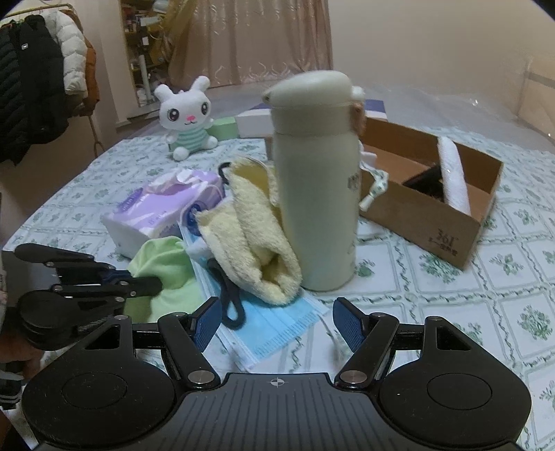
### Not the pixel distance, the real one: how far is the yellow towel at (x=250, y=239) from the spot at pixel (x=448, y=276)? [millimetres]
202

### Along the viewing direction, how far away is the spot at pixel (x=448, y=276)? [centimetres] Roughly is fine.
22

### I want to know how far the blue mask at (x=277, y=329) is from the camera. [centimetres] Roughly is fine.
21

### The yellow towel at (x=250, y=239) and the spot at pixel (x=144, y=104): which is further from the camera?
spot at pixel (x=144, y=104)

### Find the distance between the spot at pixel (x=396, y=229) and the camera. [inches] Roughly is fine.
11

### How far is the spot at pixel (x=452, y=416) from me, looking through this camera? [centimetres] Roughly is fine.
4

